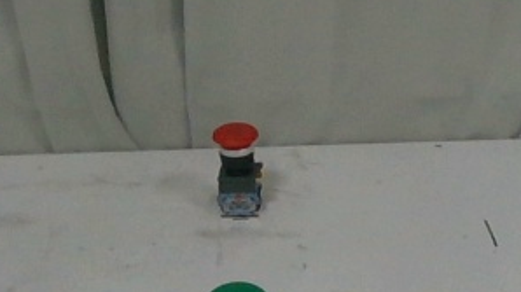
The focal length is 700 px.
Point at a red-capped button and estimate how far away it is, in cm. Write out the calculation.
Location: (235, 137)
Edge pixels: (212, 136), (257, 136)
Span in the image = 257 − 212 = 45 px
True span ≈ 3.7 cm
Depth = focal length × true span ÷ span in the image = 700 × 3.7 ÷ 45 = 57.6 cm
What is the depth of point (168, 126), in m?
0.697
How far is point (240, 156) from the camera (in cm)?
57.6
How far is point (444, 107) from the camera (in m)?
0.683
